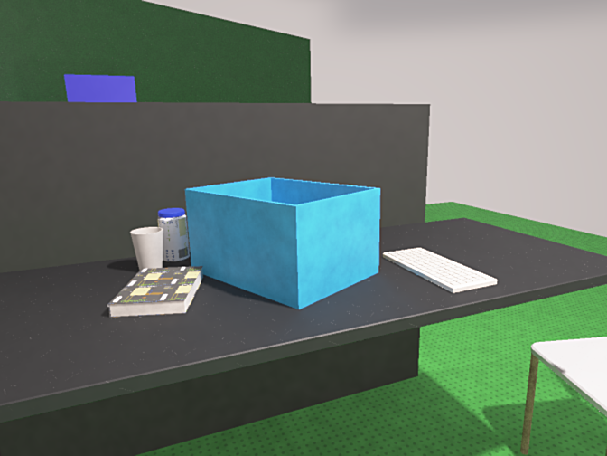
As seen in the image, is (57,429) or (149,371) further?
(57,429)

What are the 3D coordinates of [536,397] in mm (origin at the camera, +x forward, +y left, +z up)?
(1982, -1103, -800)

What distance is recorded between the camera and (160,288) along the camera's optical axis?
959 millimetres

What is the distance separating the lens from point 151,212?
1550 millimetres

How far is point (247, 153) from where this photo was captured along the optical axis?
163.0 centimetres

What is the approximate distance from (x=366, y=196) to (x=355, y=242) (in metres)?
0.111

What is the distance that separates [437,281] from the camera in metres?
1.004

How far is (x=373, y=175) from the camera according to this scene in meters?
1.845

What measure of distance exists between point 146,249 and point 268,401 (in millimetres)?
1076

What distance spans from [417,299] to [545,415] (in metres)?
1.407

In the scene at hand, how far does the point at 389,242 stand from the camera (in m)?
1.381

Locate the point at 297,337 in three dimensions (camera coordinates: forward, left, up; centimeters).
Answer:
(77.8, 1.0, -19.9)

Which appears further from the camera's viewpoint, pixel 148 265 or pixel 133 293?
pixel 148 265

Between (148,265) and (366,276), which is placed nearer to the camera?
(366,276)

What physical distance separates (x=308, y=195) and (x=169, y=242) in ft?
1.357

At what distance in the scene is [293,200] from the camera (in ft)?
4.149

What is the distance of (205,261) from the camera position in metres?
1.110
